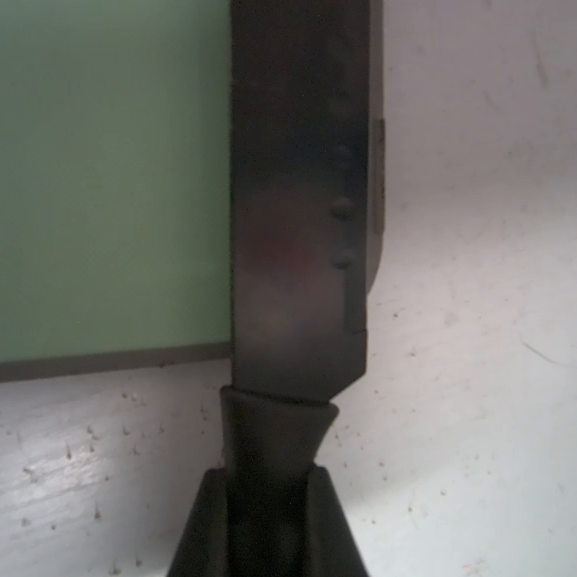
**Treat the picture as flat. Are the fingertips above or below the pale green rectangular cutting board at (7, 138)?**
The fingertips appear below the pale green rectangular cutting board at (7, 138) in the picture.

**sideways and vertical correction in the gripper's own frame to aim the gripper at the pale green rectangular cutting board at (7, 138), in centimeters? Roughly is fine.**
It's 6 centimeters to the left and 8 centimeters up.

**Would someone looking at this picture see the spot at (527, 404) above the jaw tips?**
Yes.

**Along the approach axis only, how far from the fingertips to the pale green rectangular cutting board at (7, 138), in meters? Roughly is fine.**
Estimated 0.02 meters.

